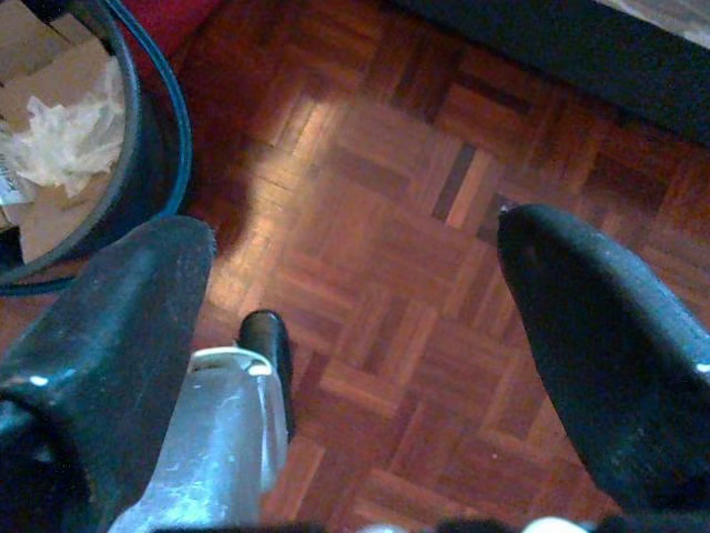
Question: How far away does the spot at pixel (x=123, y=174) sit from the point where this was shot? (Unit: cm)
Answer: ~36.1 cm

Question: Distance of the spot at pixel (x=169, y=405) from the lens? (Unit: cm)
Answer: ~7.8 cm

Question: Depth estimate for the spot at pixel (x=443, y=337), please. (Unit: cm)
Answer: ~64.3 cm

Question: what's the real distance the spot at pixel (x=551, y=153) to the spot at pixel (x=385, y=73)
(Unit: cm)
Answer: ~26.9 cm

